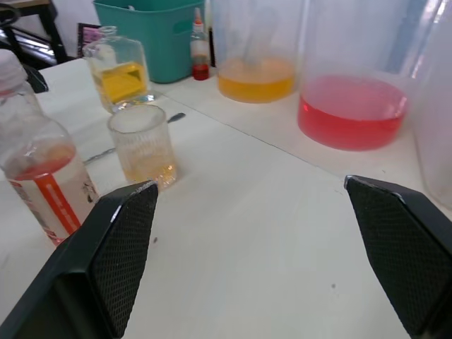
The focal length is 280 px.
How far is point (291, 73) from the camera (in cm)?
54.6
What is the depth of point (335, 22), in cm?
34.2
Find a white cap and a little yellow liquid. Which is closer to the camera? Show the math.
White cap: pixel (13, 74), depth ≈ 20.0 cm
Little yellow liquid: pixel (121, 82), depth ≈ 50.6 cm
Comparison: 20.0 < 50.6
Closer: white cap
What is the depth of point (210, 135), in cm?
46.7
